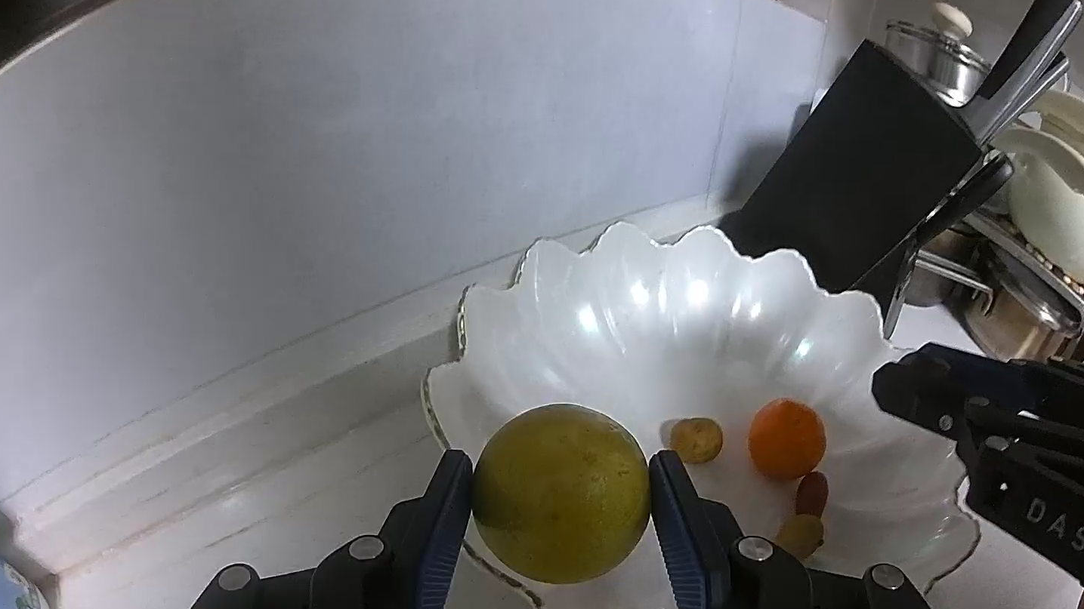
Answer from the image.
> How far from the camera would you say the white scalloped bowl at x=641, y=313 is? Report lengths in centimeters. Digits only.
29.7
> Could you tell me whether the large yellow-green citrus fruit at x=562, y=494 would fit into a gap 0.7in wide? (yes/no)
no
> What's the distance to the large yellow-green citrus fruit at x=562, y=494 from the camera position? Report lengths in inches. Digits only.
3.8
